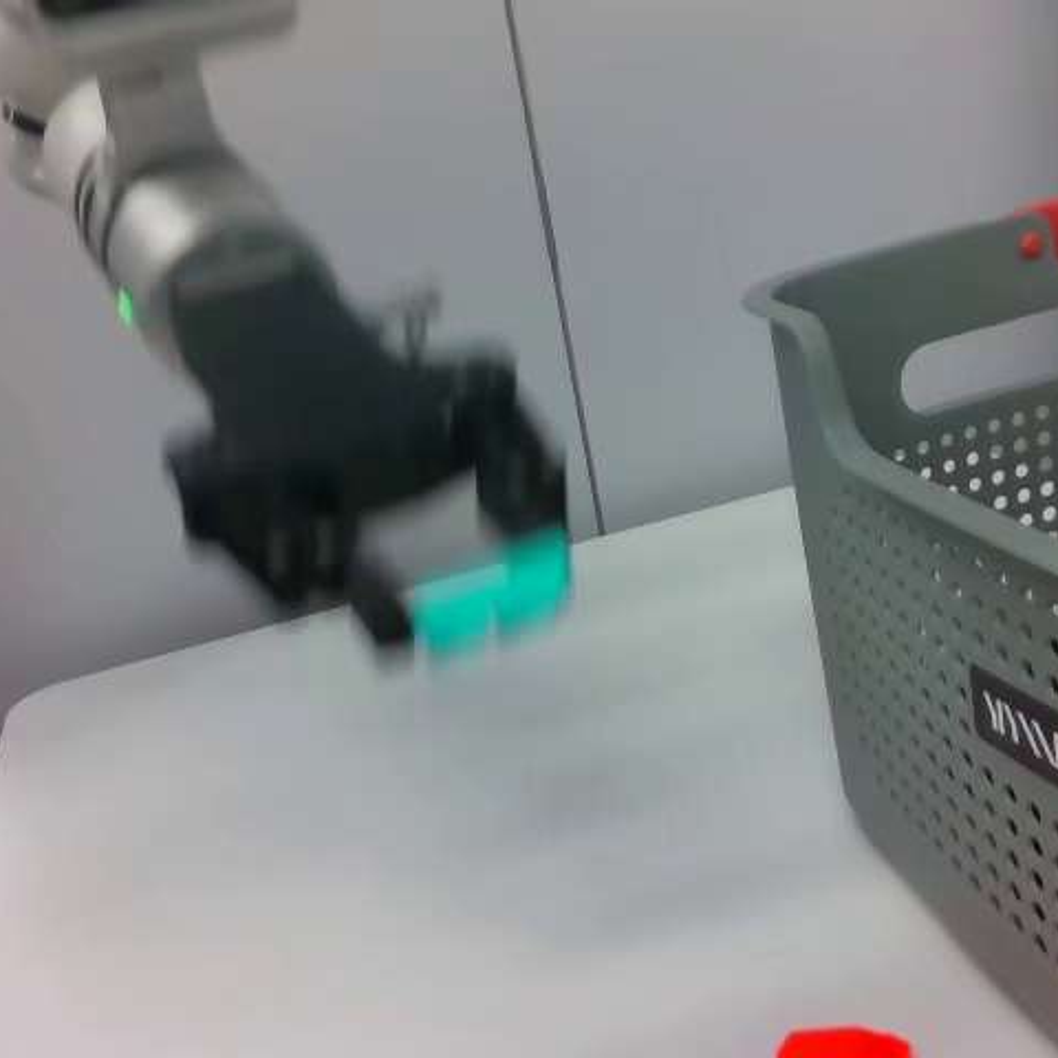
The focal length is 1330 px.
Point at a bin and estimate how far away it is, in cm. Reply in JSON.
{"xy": [1050, 596], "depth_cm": 30.6}
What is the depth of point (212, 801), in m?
0.593
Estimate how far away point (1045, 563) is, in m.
0.295
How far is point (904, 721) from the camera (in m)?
0.407
